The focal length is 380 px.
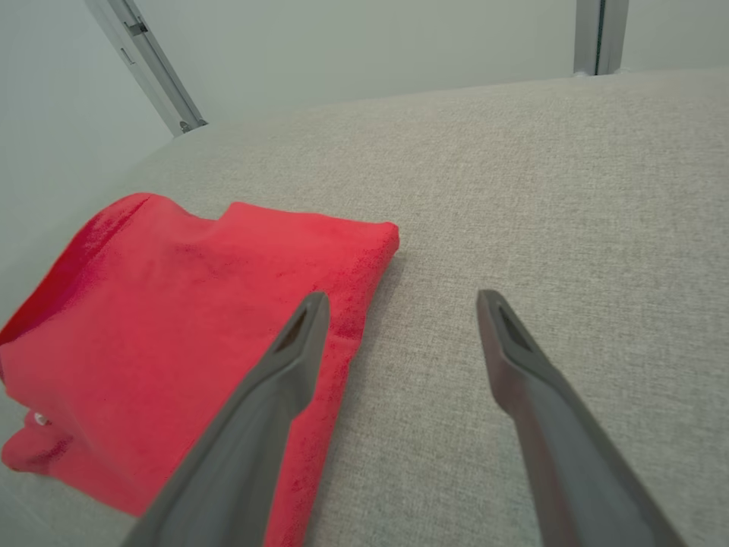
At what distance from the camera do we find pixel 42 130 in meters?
0.760

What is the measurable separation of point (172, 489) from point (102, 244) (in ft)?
0.857

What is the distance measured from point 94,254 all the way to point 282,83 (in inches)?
31.20

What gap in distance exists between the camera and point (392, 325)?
195 millimetres

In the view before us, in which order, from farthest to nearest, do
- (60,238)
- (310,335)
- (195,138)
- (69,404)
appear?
(195,138)
(60,238)
(69,404)
(310,335)

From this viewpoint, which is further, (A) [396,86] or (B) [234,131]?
(A) [396,86]

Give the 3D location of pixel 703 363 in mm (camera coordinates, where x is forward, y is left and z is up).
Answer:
(135, -132, -35)

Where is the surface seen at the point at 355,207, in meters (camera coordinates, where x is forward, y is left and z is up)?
(0.276, 0.006, 0.049)

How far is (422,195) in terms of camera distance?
0.853ft

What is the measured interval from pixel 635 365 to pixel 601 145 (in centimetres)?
16.5

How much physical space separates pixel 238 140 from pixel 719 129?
18.18 inches

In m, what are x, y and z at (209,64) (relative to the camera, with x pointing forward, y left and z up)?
(0.962, 0.393, 0.531)

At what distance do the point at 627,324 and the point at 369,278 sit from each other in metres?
0.117

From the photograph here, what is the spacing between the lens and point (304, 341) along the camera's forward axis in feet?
0.297

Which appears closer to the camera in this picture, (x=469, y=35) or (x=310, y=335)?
(x=310, y=335)

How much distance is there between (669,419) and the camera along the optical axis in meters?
0.128

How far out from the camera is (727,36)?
1.655 ft

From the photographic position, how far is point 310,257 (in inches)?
7.52

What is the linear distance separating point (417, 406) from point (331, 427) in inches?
1.51

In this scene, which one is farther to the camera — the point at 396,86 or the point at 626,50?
the point at 396,86

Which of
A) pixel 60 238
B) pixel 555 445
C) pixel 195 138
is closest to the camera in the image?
pixel 555 445

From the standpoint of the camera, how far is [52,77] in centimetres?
76.4

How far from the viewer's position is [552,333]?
16.3cm
